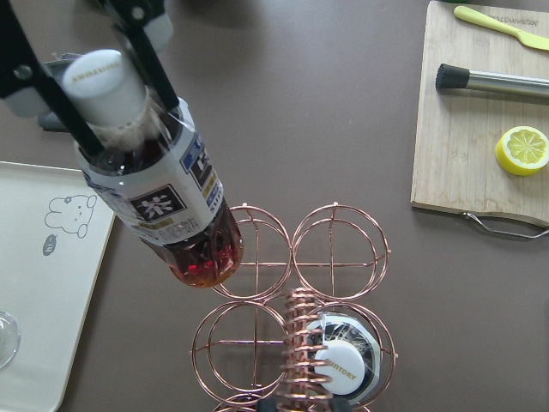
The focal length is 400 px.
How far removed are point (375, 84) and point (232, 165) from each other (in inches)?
9.25

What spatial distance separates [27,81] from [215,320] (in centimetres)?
36.4

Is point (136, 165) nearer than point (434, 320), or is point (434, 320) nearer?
point (136, 165)

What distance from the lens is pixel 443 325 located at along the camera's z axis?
0.456m

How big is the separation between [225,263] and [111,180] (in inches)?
4.96

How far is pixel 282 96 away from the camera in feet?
1.880

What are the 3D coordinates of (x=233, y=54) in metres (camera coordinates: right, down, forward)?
(-0.062, -0.233, 0.604)

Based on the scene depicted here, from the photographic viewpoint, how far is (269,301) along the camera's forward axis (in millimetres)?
475

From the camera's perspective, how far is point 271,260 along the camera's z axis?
493mm

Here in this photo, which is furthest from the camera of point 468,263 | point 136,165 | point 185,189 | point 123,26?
point 468,263

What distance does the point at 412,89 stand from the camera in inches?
22.24

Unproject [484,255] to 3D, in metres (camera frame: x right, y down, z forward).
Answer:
(0.252, 0.057, 0.480)

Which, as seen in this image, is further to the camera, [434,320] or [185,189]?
[434,320]

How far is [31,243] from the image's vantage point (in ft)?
1.696

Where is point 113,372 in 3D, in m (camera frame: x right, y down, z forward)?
(-0.185, 0.189, 0.458)

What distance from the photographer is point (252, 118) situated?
56.3 cm

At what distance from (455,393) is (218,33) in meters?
0.583

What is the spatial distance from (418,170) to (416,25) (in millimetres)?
250

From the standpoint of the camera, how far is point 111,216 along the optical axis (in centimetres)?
51.8

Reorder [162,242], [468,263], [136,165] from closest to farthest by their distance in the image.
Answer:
[136,165], [162,242], [468,263]

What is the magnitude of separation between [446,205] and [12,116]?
620mm

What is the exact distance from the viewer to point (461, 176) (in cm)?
50.0
